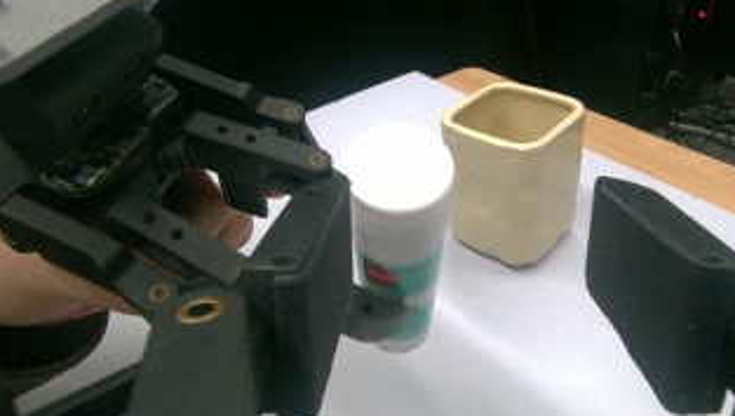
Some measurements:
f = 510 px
What's the 3D distance the point at (646, 163) to the point at (705, 285)?
(1) 30.1 centimeters (2) 47.9 centimeters (3) 76.2 centimeters (4) 121.4 centimeters
2
Measure the straight-line distance from the point at (456, 334) to the point at (120, 160).
(1) 24.2 centimeters (2) 52.8 centimeters
1
Find the distance between the point at (456, 334) and the camera.
(1) 59.8 centimeters (2) 106.8 centimeters (3) 33.5 centimeters
3
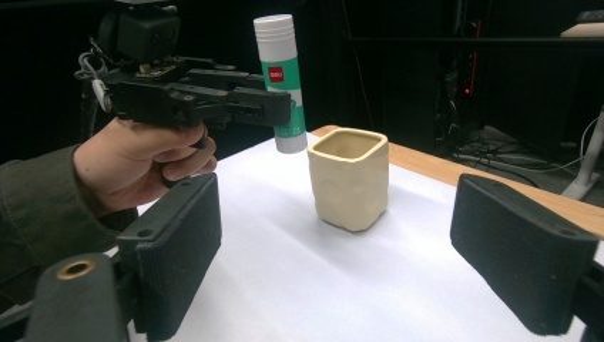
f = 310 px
What's the 3D distance the point at (345, 24) to the point at (287, 64)?
(1) 237.0 centimeters (2) 132.2 centimeters
2
Measure the straight-line distance from the point at (442, 195) to the point at (287, 211).
(1) 3.9 centimeters (2) 12.6 centimeters (3) 22.4 centimeters (4) 7.0 centimeters
3
Find the distance between the point at (345, 24) and the camera.
(1) 292.6 centimeters (2) 64.9 centimeters (3) 137.8 centimeters
3
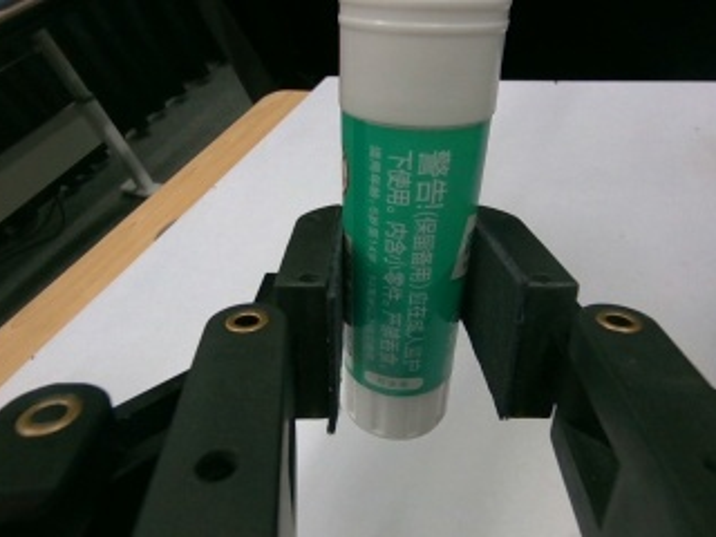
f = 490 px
What's the 3D distance the point at (692, 428) to the point at (128, 77)?
(1) 132.4 centimeters (2) 460.0 centimeters (3) 246.8 centimeters
3
Measure the straight-line distance from the point at (332, 200) to the point at (383, 126).
(1) 30.8 centimeters (2) 53.2 centimeters
1
Find the distance between the point at (128, 77) and the camera.
(1) 116.6 centimeters (2) 63.9 centimeters (3) 35.1 centimeters (4) 212.6 centimeters
4
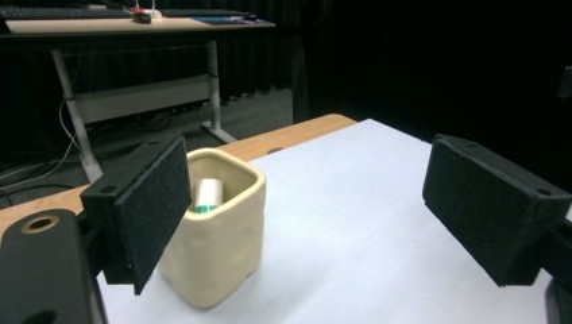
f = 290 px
What's the 3D distance the point at (331, 105) to the point at (8, 203)?
(1) 109.4 centimeters (2) 216.1 centimeters (3) 153.8 centimeters
3
Measure the straight-line distance from the point at (263, 15) to the point at (85, 56).
(1) 69.5 centimeters (2) 143.4 centimeters
2
Find the distance between the point at (263, 15) and the camera.
(1) 121.4 centimeters (2) 245.1 centimeters (3) 495.0 centimeters
2
